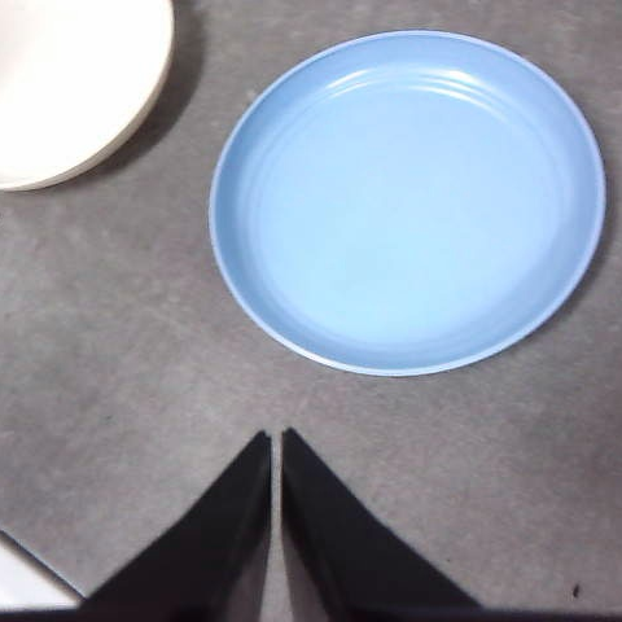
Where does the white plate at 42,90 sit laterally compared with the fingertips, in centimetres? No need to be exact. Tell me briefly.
Maybe 16 centimetres left.
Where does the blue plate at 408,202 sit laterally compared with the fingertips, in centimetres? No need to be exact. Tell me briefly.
Maybe 7 centimetres right.
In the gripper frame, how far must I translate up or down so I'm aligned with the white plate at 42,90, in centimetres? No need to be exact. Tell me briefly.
Looks like 7 centimetres up.
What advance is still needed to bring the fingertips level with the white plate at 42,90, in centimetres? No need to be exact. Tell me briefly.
34 centimetres in the pointing direction.
